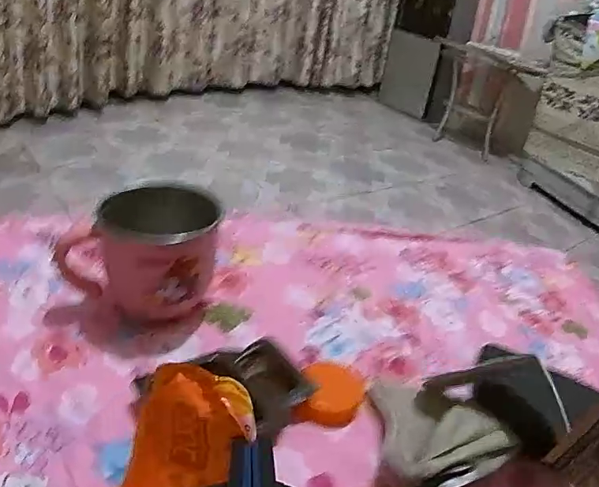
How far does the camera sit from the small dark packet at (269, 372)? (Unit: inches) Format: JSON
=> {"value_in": 10.6}
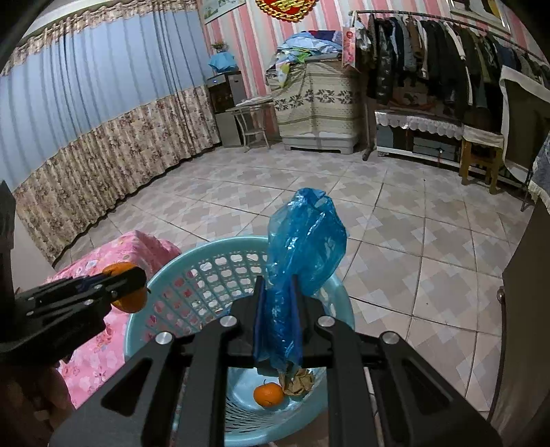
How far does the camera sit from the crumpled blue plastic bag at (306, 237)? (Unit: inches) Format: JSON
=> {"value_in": 5.0}
